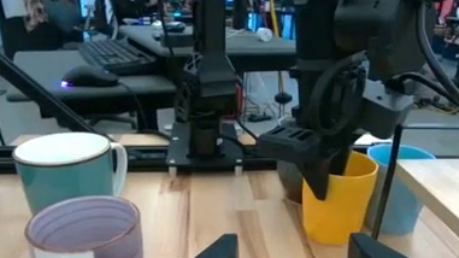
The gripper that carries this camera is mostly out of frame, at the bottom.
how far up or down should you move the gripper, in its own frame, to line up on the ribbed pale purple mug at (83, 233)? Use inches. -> Shift 4.4 inches down.
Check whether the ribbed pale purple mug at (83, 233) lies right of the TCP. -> nope
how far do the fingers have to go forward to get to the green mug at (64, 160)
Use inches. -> Around 10.5 inches to go.
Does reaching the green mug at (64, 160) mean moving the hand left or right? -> Pretty sure it's left.
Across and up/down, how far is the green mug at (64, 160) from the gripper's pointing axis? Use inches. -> Move 8.0 inches left and 2.4 inches down.
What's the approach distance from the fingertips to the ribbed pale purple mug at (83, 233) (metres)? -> About 0.215 metres, forward only.
